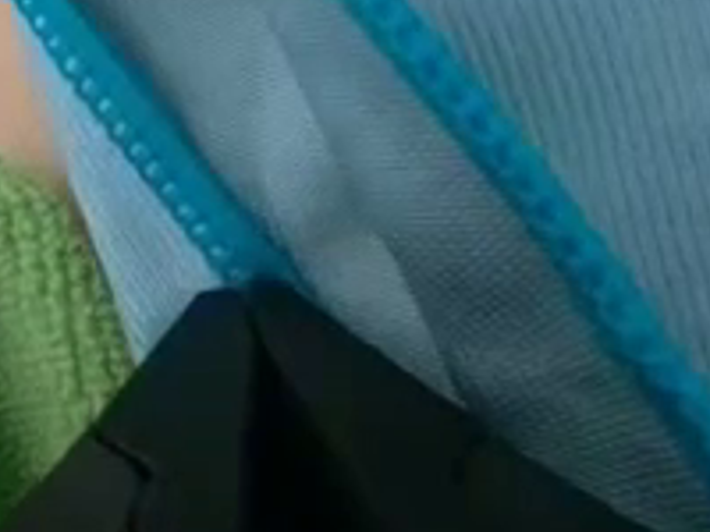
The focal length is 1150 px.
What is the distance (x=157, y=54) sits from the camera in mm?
108

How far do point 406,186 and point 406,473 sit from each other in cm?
3.4

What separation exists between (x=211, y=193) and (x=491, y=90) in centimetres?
2.6

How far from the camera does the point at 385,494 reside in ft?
0.232

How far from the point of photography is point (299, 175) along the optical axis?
4.09 inches

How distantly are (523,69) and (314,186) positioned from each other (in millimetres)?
21

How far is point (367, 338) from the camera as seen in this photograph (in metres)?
0.102

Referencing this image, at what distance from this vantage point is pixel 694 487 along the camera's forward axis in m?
0.096

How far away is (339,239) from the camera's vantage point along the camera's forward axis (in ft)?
0.337

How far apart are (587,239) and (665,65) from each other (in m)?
0.015

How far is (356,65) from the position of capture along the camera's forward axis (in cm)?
10.2

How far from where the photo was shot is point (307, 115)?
104 millimetres

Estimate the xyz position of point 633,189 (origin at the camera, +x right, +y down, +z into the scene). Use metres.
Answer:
(0.021, -0.006, 0.096)

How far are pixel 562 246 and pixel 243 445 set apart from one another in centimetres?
3.3

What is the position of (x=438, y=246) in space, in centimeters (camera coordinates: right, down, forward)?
(0.6, -0.2, 10.0)

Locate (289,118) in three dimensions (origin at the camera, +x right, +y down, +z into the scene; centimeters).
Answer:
(-0.6, -1.3, 10.4)

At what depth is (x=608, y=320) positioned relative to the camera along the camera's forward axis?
9.5cm
